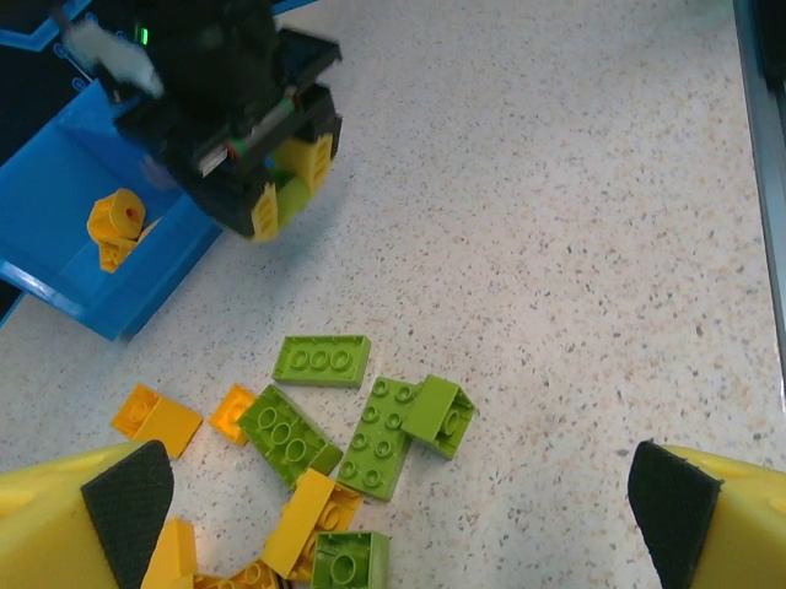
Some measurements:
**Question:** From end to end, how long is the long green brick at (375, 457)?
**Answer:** 62 mm

